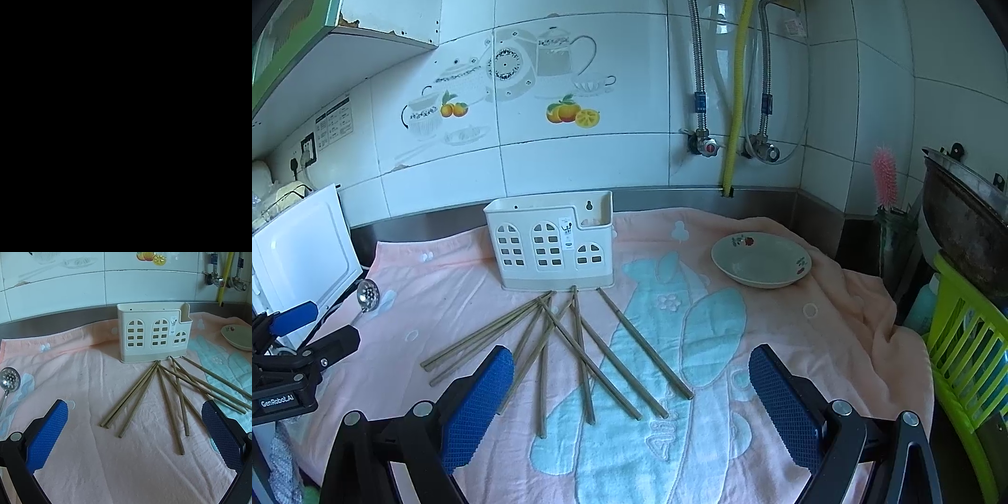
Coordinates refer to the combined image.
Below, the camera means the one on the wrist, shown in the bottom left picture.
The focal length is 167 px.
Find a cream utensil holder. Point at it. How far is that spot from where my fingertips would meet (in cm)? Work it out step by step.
Where the fingertips would meet: at (134, 398), depth ≈ 13.1 cm
Cream utensil holder: at (153, 333), depth ≈ 39.8 cm
Ahead = object depth - fingertip depth = 39.8 - 13.1 = 26.7 cm
Right of the fingertips ≈ 4.4 cm
Down from the fingertips ≈ -8.7 cm
Distance = √(ahead² + right² + down²) = √(26.7² + 4.4² + (-8.7)²) = 28.4 cm
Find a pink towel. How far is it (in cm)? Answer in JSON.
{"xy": [92, 477], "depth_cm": 18.9}
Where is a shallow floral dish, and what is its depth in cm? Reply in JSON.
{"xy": [243, 337], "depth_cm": 54.3}
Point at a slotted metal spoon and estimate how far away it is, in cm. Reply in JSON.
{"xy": [7, 385], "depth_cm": 31.7}
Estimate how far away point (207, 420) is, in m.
0.101
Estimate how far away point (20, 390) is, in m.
0.329
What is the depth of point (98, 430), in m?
0.262
